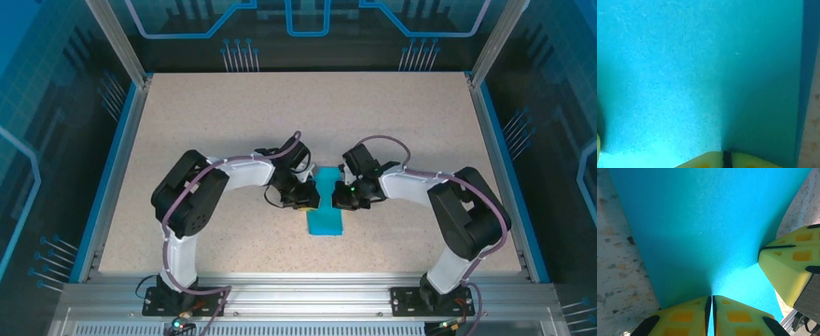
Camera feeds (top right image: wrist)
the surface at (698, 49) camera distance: 3 inches
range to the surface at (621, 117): 4 inches
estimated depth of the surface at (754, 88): 3 inches
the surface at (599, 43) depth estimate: 4 inches
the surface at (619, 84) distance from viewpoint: 4 inches
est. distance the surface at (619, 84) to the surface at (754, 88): 2 inches
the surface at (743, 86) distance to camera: 3 inches
